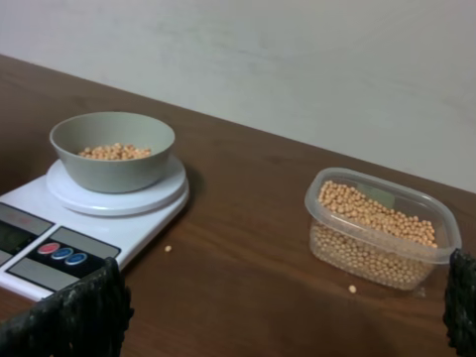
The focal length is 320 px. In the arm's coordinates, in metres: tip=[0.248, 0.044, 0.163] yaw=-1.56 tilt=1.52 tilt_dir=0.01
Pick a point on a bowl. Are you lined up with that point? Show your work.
Bowl: at (90, 130)
Where the gripper would land if it went straight down: below the image
Error right in the image ~ -0.210 m
Error up in the image ~ 0.280 m
Image right, in the arm's axes = (cos(yaw), sin(yaw)) = (cos(-1.56), sin(-1.56)) = (0.011, -1.000)
Image up, in the arm's axes = (-sin(yaw), cos(yaw)) = (1.000, 0.011)
Move = error right * image right + error up * image up = -0.210 * (0.011, -1.000) + 0.280 * (1.000, 0.011) = (0.278, 0.213) m
Goal = tip + move = (0.248, 0.044) + (0.278, 0.213) = (0.526, 0.257) m
Length of the move = sqrt(0.278**2 + 0.213**2) = 0.350 m
Lined up (within 0.02 m)? 0.350 >= 0.02, so no
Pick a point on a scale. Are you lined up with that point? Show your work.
Scale: at (44, 233)
Where the gripper would land if it went straight down: below the image
Error right in the image ~ -0.196 m
Error up in the image ~ 0.164 m
Image right, in the arm's axes = (cos(yaw), sin(yaw)) = (cos(-1.56), sin(-1.56)) = (0.011, -1.000)
Image up, in the arm's axes = (-sin(yaw), cos(yaw)) = (1.000, 0.011)
Move = error right * image right + error up * image up = -0.196 * (0.011, -1.000) + 0.164 * (1.000, 0.011) = (0.162, 0.198) m
Goal = tip + move = (0.248, 0.044) + (0.162, 0.198) = (0.410, 0.242) m
Length of the move = sqrt(0.162**2 + 0.198**2) = 0.256 m
Lined up (within 0.02 m)? 0.256 >= 0.02, so no
